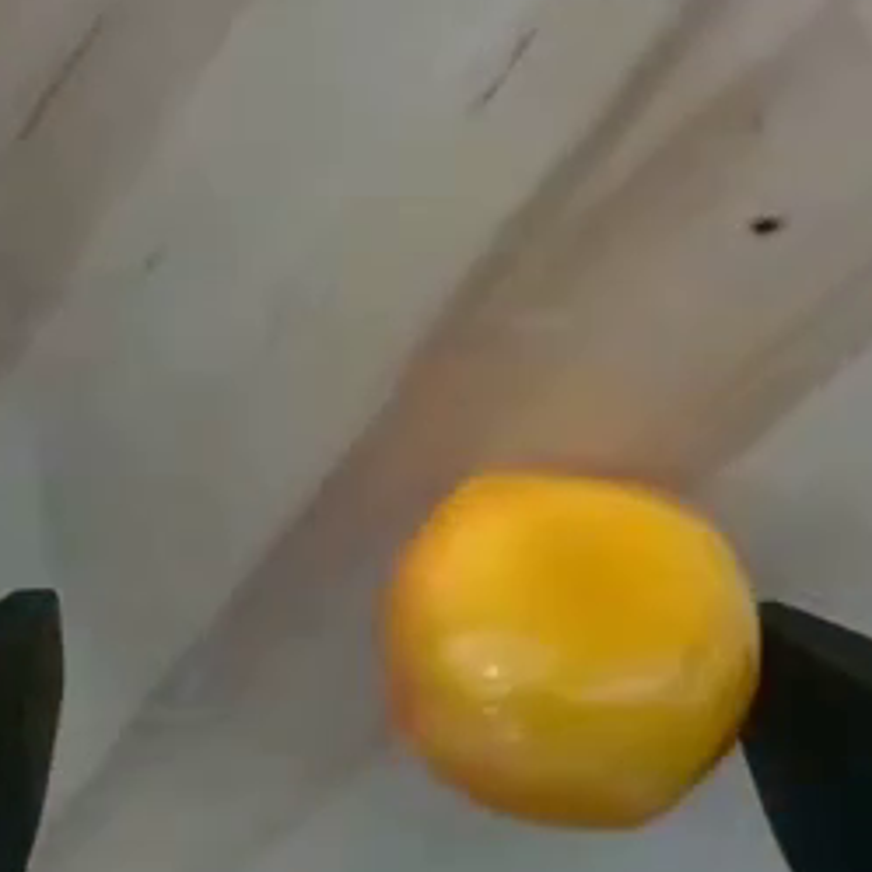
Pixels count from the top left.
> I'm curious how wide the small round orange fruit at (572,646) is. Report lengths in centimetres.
3.1 centimetres
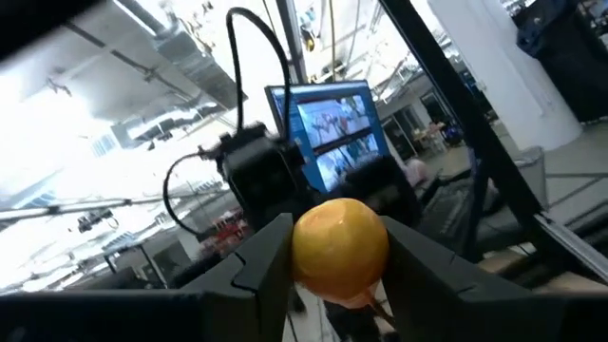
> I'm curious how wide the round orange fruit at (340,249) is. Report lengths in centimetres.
2.9 centimetres
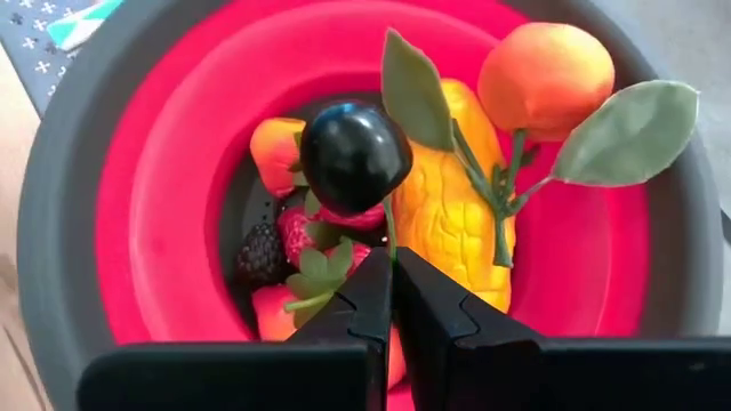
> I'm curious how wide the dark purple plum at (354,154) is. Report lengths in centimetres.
2.6 centimetres
